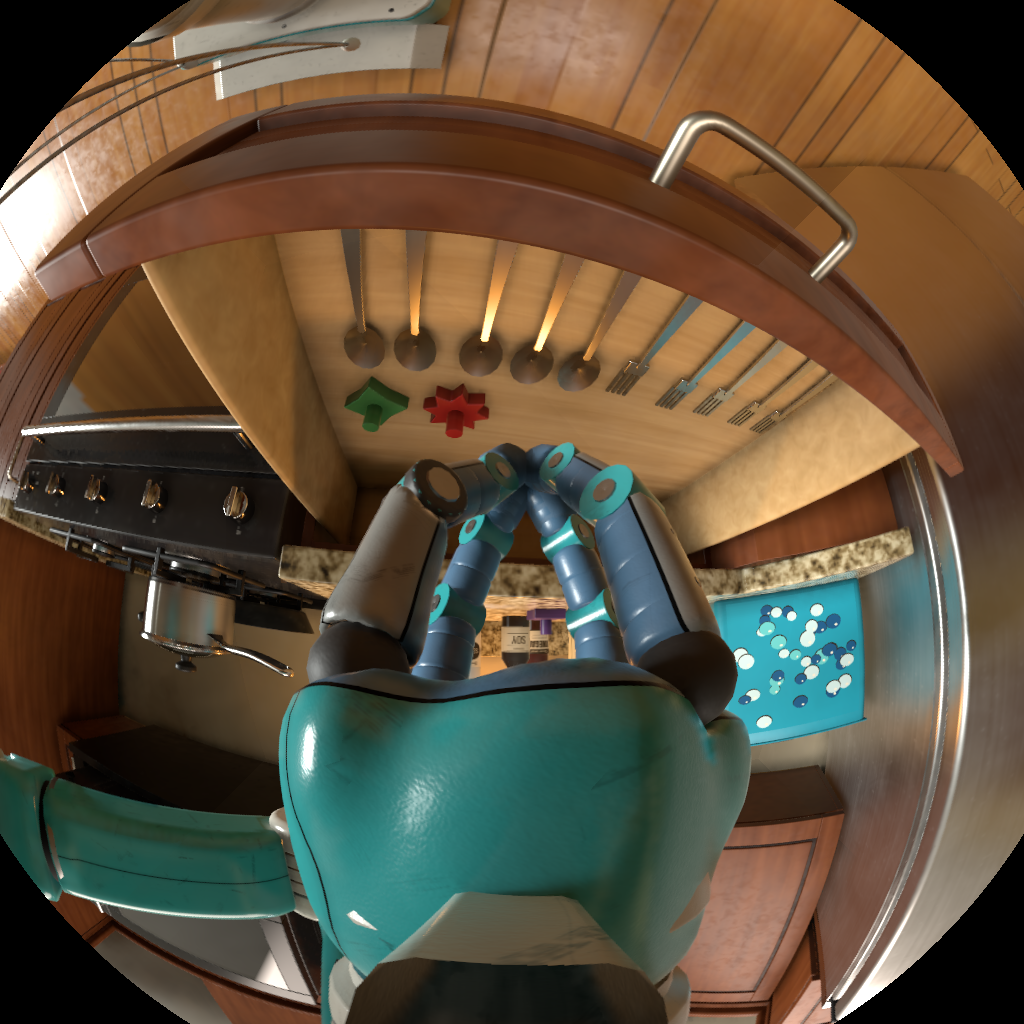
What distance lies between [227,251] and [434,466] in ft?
0.661

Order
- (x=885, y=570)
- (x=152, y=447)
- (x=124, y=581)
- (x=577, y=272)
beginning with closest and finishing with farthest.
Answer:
(x=577, y=272), (x=152, y=447), (x=885, y=570), (x=124, y=581)

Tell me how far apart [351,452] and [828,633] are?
81.4 cm

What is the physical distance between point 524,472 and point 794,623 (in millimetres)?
620

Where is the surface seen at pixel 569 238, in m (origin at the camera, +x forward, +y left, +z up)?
(0.070, -0.014, 0.066)

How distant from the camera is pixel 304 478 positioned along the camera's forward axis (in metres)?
0.329

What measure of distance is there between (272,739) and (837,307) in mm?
1267

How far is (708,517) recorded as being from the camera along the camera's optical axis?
50.3 centimetres

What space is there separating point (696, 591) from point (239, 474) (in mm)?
521

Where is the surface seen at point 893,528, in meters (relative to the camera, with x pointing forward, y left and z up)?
(0.319, -0.552, -0.024)

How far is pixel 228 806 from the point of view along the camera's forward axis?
412mm

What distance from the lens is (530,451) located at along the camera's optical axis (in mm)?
117

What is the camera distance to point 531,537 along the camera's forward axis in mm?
619

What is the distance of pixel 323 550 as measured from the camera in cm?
36.3

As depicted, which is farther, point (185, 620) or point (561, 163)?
point (185, 620)

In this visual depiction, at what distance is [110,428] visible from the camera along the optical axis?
0.913ft

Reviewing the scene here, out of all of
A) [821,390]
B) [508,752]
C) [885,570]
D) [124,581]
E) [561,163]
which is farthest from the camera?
[124,581]

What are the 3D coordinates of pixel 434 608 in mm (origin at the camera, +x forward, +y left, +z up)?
(105, 23, -29)

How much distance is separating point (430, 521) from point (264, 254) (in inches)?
9.72

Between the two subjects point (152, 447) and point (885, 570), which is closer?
point (152, 447)

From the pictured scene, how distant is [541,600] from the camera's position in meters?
0.422

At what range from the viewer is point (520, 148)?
0.065m

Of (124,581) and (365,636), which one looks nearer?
(365,636)
